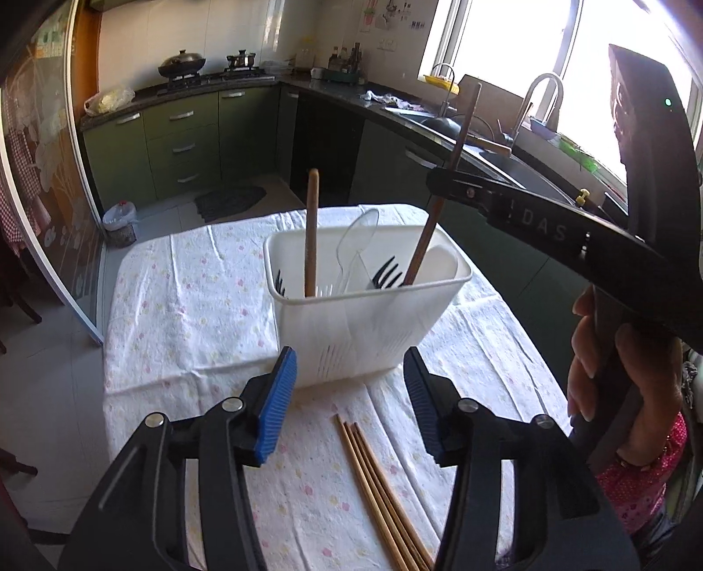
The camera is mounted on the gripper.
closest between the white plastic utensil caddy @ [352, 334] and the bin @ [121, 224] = white plastic utensil caddy
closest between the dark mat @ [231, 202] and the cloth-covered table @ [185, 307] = cloth-covered table
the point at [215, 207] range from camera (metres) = 1.564
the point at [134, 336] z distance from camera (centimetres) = 25.6
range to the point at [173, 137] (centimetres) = 117.3
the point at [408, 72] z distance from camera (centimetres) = 119.1
